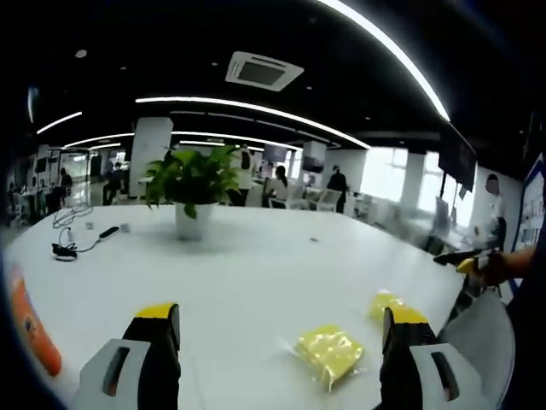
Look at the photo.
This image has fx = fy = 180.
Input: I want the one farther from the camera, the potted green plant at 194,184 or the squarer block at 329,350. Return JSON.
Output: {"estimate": "potted green plant"}
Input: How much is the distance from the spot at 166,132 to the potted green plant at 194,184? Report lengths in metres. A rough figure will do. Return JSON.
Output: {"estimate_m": 5.57}
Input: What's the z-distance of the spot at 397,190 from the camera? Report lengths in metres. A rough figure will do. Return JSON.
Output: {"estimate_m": 4.42}
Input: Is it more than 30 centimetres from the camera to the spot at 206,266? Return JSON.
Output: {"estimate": true}
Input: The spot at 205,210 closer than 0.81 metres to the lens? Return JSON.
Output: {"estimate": true}
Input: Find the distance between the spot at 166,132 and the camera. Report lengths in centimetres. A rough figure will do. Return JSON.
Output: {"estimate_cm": 416}
